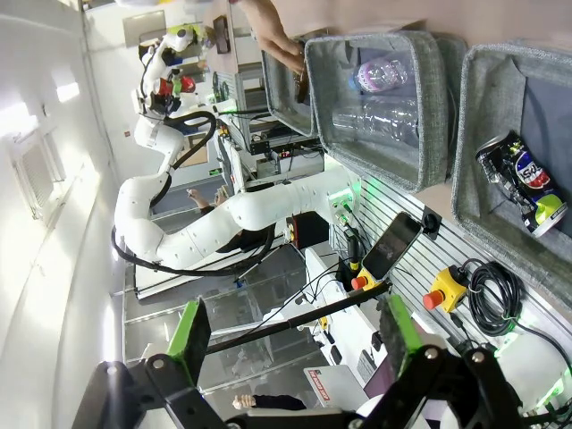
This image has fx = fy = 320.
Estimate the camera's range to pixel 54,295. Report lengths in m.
around 2.033 metres
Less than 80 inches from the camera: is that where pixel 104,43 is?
no
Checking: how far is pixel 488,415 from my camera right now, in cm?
around 6.9 centimetres
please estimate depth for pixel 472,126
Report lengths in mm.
around 317 millimetres
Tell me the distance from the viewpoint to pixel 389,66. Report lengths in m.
around 0.469 metres
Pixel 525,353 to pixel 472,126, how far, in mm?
around 416 millimetres
